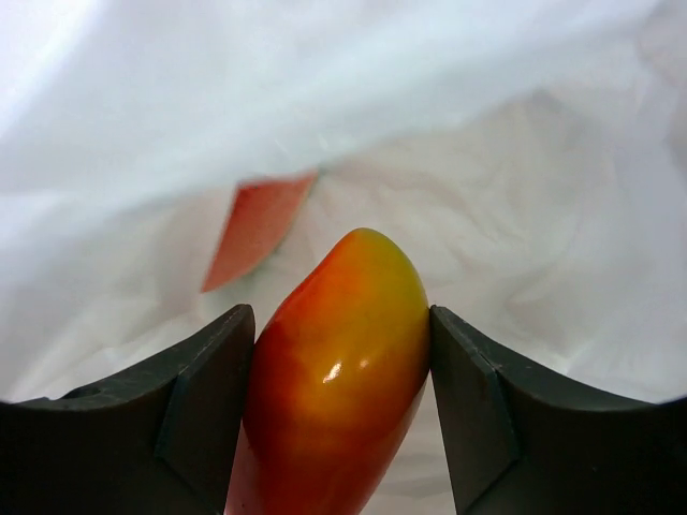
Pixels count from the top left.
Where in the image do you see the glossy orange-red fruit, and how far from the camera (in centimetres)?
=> (x=341, y=370), 11.4 cm
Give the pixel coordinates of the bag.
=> (x=505, y=149)
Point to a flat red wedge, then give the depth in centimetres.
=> (x=258, y=227), 24.0 cm
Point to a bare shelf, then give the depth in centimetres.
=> I can't answer that: there isn't a bare shelf in the photo.
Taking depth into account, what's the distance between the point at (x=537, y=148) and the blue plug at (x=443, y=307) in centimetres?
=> I don't see a blue plug.
